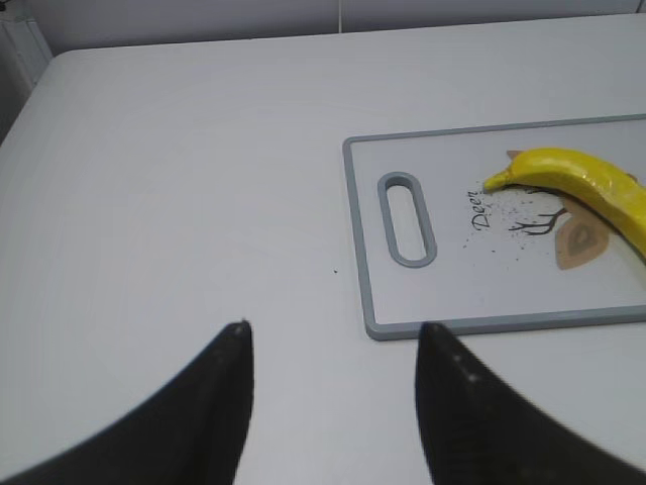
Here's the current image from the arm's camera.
**What's the distance to the point at 30,181 from the camera position?**
20 inches.

**How much distance lies between the point at 29,343 and the point at 577,328, point to point?**
16 inches.

**Say the depth of the point at 582,270.**
15 inches.

